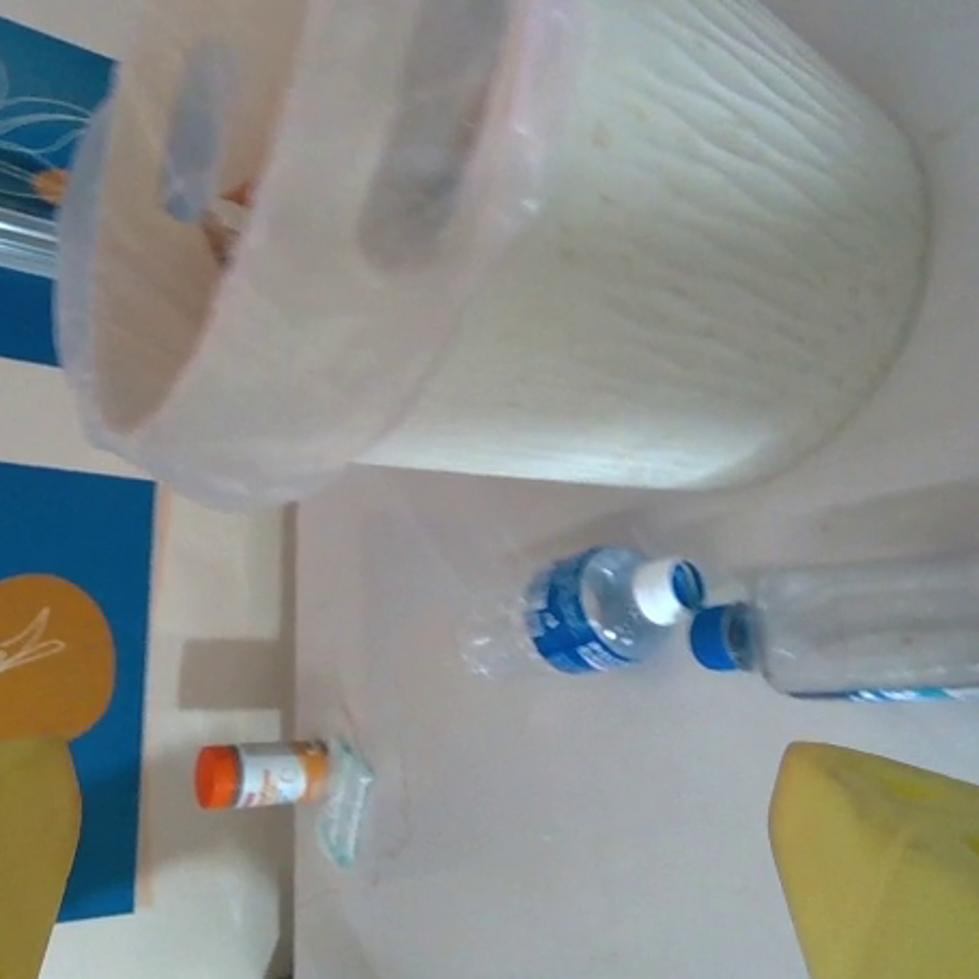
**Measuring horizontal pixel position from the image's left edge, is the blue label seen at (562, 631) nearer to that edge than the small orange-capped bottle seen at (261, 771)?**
no

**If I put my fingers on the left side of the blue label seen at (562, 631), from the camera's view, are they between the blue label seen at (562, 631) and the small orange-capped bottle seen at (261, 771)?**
yes

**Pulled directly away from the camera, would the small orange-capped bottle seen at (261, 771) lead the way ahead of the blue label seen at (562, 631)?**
yes

